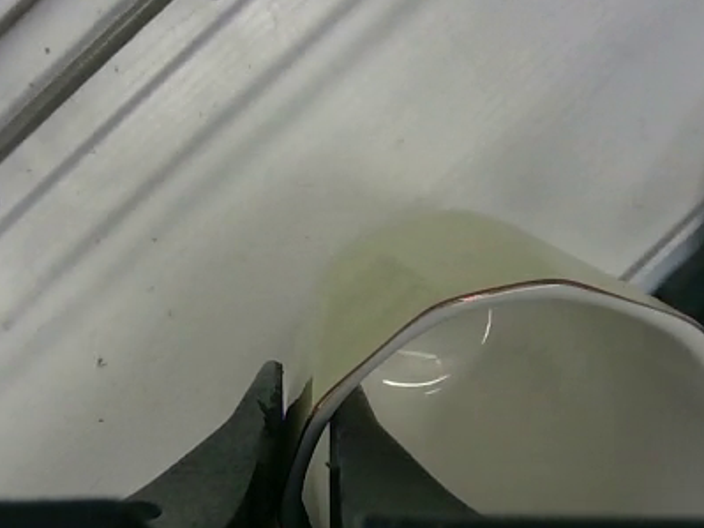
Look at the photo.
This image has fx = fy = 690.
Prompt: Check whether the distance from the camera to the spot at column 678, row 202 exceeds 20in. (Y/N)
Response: N

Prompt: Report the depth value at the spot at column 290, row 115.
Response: about 25.2cm

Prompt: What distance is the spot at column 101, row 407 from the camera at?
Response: about 25.8cm

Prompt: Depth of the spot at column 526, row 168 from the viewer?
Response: about 26.4cm

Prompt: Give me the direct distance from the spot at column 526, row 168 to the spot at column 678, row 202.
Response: about 6.4cm

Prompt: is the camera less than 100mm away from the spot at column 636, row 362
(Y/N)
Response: N

